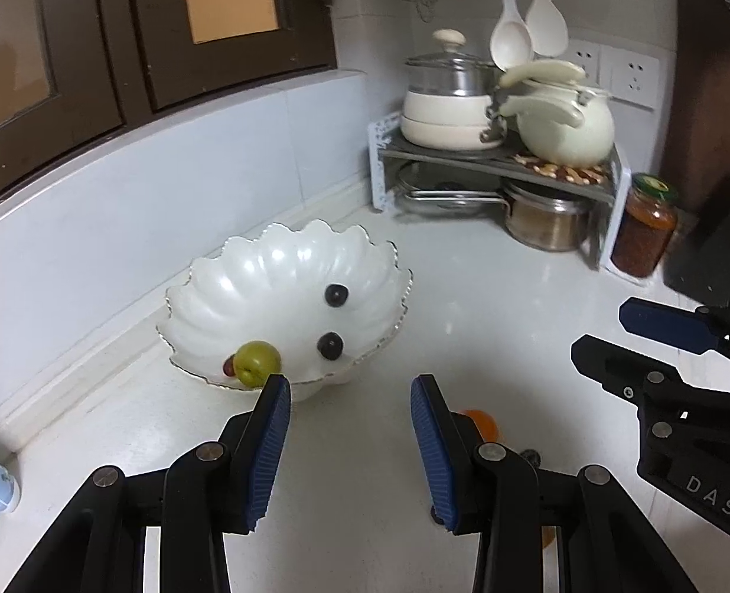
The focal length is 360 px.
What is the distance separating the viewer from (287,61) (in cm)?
49.9

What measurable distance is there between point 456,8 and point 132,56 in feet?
1.60

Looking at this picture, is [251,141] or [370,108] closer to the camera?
[251,141]

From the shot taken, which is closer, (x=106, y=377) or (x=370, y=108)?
(x=106, y=377)

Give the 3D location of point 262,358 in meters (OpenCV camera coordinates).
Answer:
(-0.098, 0.060, 0.336)

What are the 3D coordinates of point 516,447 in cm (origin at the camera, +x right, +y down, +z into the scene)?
(13.9, 13.8, 29.0)

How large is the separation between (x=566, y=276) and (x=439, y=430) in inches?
18.80

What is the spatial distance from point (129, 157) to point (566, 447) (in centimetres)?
54.4

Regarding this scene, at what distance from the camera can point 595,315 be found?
405mm

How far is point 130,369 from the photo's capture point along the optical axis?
0.39 metres

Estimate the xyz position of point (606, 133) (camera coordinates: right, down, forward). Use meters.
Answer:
(0.351, -0.232, 0.400)

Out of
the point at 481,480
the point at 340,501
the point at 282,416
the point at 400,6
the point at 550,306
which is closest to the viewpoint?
the point at 481,480

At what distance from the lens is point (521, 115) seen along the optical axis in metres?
0.46

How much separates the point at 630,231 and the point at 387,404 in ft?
1.39

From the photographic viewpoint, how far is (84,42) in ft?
0.83

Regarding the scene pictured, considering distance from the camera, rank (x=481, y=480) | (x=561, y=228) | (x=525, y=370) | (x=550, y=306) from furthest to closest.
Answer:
1. (x=561, y=228)
2. (x=550, y=306)
3. (x=525, y=370)
4. (x=481, y=480)

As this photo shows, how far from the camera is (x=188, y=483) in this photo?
63 mm

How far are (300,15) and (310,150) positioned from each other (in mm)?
253

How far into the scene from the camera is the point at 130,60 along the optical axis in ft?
1.03

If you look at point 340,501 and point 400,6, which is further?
point 400,6

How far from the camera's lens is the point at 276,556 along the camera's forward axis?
0.756ft

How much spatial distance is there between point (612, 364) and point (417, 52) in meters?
0.73

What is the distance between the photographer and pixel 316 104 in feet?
1.66
